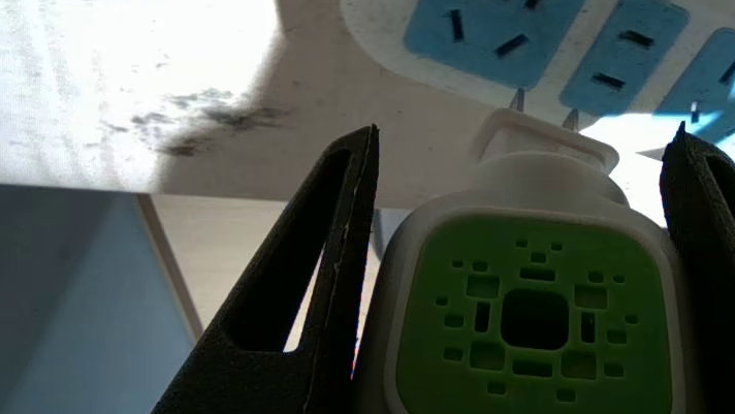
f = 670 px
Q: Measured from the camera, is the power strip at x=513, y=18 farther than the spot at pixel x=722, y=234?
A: yes
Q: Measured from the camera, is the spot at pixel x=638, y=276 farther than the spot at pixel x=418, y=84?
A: no
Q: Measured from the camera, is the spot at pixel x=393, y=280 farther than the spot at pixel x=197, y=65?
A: no
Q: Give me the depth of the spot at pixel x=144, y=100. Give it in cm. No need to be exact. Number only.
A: 21
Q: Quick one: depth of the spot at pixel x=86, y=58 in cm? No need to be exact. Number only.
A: 21
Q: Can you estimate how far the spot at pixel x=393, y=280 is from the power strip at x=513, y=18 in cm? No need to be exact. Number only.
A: 9
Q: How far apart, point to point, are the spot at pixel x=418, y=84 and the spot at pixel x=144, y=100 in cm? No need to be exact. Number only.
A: 8
